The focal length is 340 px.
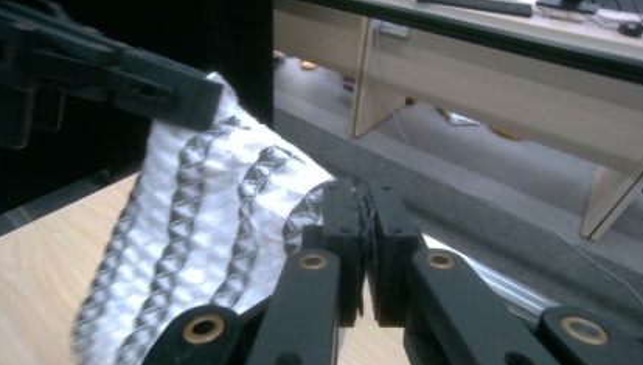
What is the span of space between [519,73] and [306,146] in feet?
3.32

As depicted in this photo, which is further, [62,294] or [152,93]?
[62,294]

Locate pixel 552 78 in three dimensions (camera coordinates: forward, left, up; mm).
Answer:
(1216, -841, 379)

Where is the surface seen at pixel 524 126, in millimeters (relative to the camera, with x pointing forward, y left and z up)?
(1362, -827, 228)

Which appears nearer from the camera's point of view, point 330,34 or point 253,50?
point 253,50

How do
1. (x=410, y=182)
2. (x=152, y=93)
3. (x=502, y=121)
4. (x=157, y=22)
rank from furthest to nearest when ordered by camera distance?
(x=410, y=182), (x=502, y=121), (x=157, y=22), (x=152, y=93)

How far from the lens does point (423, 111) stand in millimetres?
2192

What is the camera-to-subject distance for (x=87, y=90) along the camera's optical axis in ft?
0.43

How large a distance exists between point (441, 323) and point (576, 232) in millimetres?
1726

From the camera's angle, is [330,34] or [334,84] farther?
[334,84]

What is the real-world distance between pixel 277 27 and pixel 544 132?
1431 mm

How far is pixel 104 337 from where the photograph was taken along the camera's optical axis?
17.6 centimetres

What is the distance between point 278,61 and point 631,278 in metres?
2.48

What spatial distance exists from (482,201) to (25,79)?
1650mm

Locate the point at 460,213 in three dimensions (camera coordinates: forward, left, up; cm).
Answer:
(146.6, -60.8, -13.6)

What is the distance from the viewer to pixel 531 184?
1.66 meters

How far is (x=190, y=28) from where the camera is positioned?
1183mm

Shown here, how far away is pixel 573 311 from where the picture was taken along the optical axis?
5.8cm

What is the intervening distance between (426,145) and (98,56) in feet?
6.16

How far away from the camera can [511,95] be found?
1.33 metres

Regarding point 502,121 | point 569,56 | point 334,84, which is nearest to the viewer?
point 569,56

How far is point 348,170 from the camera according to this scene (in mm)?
1671

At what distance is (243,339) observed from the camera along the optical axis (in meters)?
0.06
